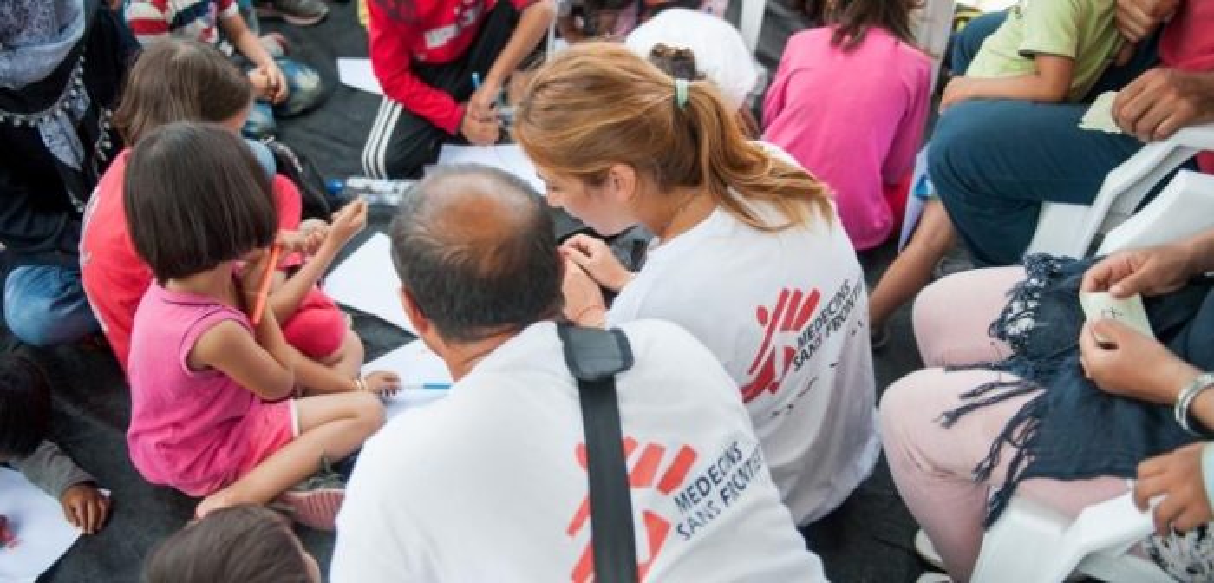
Tell me how wide the woman with blonde ponytail at (713, 255) is.
(A) 38 cm
(B) 18 cm
A
is the small white card at (1117, 311) thinner than 4 cm across
(A) Yes
(B) No
B
Quick one: the woman with blonde ponytail at (713, 255) or the blank paper on floor at (370, 283), which is farther out from the camera?
(A) the woman with blonde ponytail
(B) the blank paper on floor
B
What's the range from the camera to the small white card at (1117, 311)?
(A) 178 cm
(B) 92 cm
A
How far is the woman with blonde ponytail at (713, 255) away from the blank paper on floor at (370, 283)?
(A) 101 cm
(B) 68 cm
(C) 224 cm
(D) 151 cm
A
